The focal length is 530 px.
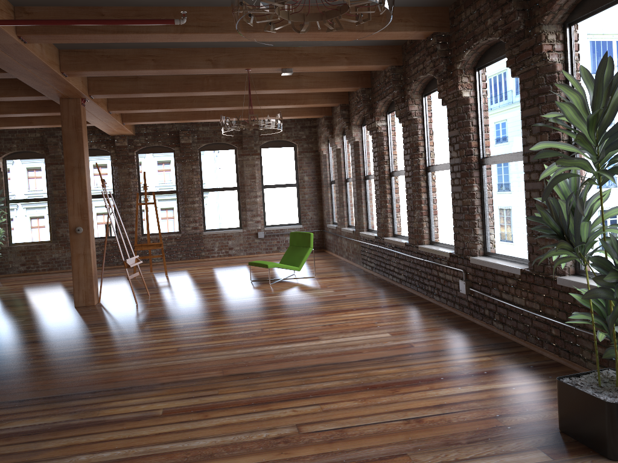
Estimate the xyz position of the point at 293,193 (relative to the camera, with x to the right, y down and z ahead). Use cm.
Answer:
(-39, -34, 1350)

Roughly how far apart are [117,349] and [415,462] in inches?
143

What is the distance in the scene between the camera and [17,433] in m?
3.55

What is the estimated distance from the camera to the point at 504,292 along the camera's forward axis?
5083mm

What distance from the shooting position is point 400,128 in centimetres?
811

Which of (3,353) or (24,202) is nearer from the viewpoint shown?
(3,353)

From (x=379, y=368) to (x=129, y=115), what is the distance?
27.2 ft

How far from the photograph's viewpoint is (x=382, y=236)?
8725 millimetres

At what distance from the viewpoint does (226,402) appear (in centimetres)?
387

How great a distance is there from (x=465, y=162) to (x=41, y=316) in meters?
5.94

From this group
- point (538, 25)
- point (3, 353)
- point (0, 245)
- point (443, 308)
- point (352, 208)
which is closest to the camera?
point (538, 25)

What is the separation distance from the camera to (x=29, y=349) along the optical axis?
5681 millimetres

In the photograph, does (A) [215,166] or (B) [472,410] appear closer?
(B) [472,410]

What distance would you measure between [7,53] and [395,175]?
5408 millimetres

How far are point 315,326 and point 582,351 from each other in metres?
2.74

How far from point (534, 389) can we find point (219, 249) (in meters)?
10.0

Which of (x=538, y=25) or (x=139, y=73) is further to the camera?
(x=139, y=73)

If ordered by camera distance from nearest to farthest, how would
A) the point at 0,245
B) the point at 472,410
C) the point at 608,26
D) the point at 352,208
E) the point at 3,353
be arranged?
the point at 472,410 → the point at 608,26 → the point at 3,353 → the point at 352,208 → the point at 0,245

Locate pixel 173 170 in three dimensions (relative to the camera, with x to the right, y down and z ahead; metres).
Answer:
(-3.29, -0.87, 13.00)

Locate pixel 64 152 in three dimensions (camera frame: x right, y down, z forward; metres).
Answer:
(-3.59, -0.80, 7.84)

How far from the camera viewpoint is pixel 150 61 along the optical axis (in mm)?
6630

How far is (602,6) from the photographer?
3.84 meters

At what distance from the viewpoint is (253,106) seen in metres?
9.79
